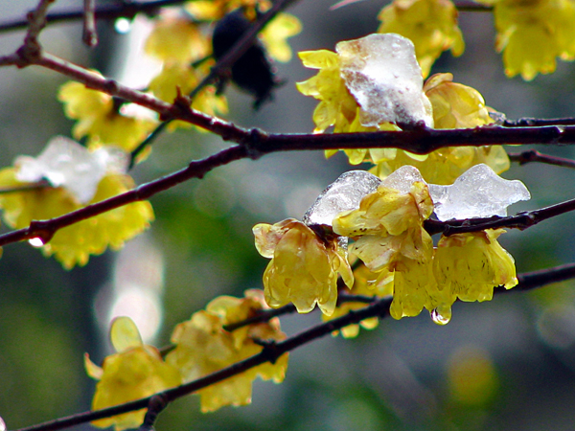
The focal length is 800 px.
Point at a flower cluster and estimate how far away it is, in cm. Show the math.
Position in the image: (443, 116)
Endpoints: (297, 85), (508, 158)
Apparent size = √((508 - 297)² + (158 - 85)²) = 223 px
Physical size ≈ 5.1 cm
Distance from the camera = focal length × physical size / apparent size = 800 × 5.1 / 223 = 18.3 cm
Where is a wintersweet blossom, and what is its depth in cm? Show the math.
Position in the image: (395, 245)
Endpoints: (377, 190), (419, 312)
Apparent size = √((419 - 377)² + (312 - 190)²) = 129 px
Physical size ≈ 2.6 cm
Distance from the camera = focal length × physical size / apparent size = 800 × 2.6 / 129 = 16.1 cm
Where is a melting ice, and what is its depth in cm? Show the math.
Position in the image: (446, 198)
Endpoints: (315, 200), (528, 191)
Apparent size = √((528 - 315)² + (200 - 191)²) = 213 px
Physical size ≈ 4.5 cm
Distance from the camera = focal length × physical size / apparent size = 800 × 4.5 / 213 = 16.9 cm
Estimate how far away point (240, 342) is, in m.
0.24
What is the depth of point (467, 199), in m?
0.17
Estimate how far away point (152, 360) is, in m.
0.24
